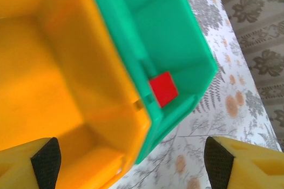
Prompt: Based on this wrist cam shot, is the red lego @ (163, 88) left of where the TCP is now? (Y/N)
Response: N

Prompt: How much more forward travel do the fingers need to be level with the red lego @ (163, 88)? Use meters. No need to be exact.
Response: Close to 0.13 meters.

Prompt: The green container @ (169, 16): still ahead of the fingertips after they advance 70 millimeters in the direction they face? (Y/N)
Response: Y

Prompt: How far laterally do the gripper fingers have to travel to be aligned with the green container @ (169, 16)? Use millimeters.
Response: For the green container @ (169, 16): 43 millimeters to the right.

